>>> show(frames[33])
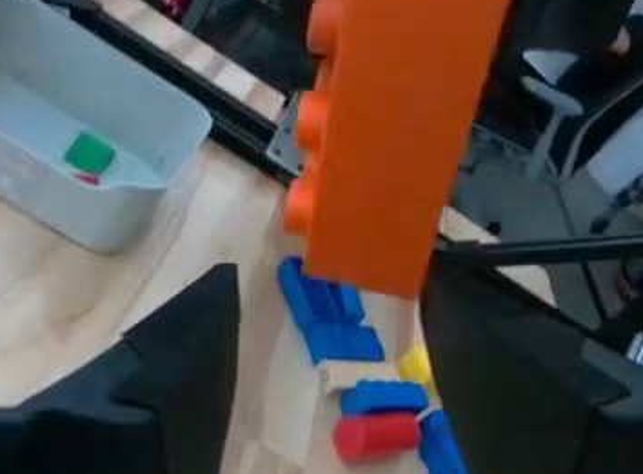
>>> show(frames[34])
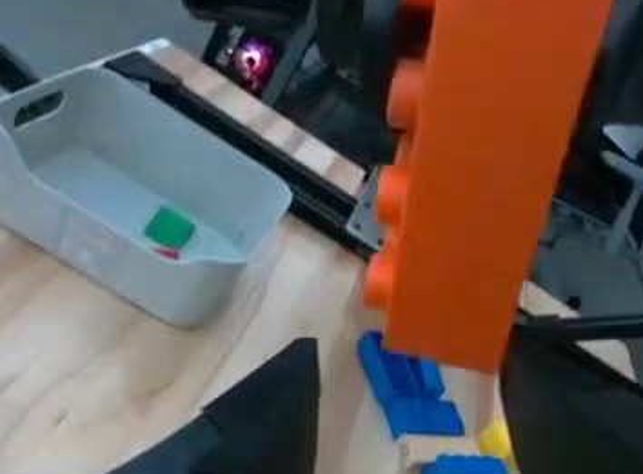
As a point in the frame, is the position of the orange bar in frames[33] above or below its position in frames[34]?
above

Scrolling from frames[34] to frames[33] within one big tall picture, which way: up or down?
down

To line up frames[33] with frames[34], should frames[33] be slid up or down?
down

